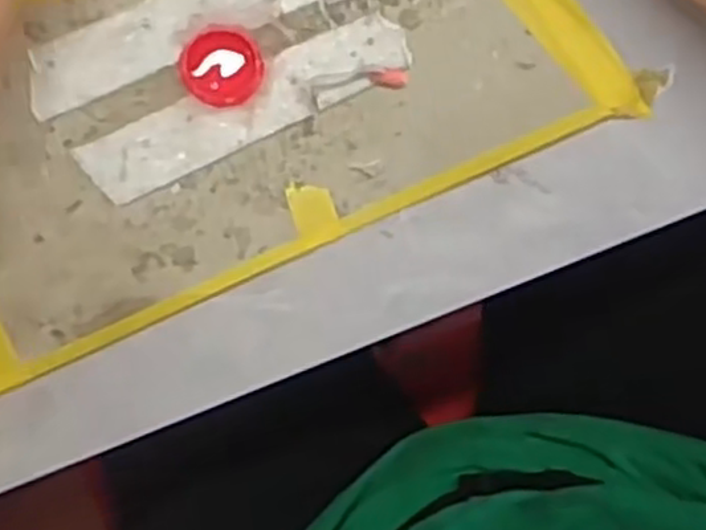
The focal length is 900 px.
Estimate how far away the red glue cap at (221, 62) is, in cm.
30.7
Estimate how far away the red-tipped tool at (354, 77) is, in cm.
31.3
